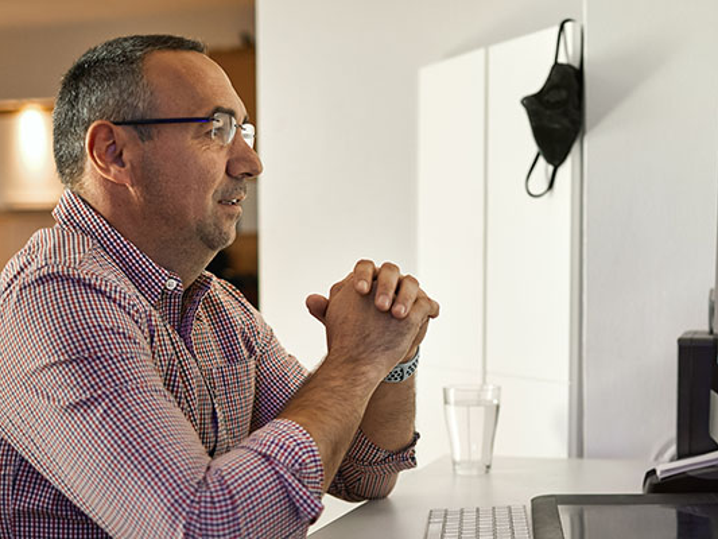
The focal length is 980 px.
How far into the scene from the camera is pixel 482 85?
7.70ft

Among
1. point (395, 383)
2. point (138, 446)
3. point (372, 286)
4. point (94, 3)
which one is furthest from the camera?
point (94, 3)

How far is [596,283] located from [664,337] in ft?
0.54

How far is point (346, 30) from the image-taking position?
2.93 m

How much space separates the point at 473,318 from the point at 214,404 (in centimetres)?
121

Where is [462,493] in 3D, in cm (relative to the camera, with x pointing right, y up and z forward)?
(16, -35, 152)

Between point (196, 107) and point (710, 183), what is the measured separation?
39.4 inches

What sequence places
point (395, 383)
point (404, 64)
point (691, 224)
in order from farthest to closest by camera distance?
point (404, 64) > point (691, 224) > point (395, 383)

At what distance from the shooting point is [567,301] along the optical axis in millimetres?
2086

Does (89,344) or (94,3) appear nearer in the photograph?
(89,344)

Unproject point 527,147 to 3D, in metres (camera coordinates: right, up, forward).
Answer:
(0.38, 0.28, 2.21)

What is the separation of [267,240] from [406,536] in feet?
6.56

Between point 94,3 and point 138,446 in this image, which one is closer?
point 138,446

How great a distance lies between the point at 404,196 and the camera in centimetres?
290

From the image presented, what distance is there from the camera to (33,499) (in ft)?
3.46

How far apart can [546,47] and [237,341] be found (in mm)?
1110

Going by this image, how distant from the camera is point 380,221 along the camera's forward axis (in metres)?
2.93

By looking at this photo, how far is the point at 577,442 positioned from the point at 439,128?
910mm

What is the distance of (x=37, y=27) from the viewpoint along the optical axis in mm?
4722

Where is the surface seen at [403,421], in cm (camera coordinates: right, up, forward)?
(7, -23, 147)

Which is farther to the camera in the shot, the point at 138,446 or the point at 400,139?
the point at 400,139

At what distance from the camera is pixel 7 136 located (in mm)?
4800

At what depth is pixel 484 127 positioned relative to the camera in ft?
7.66
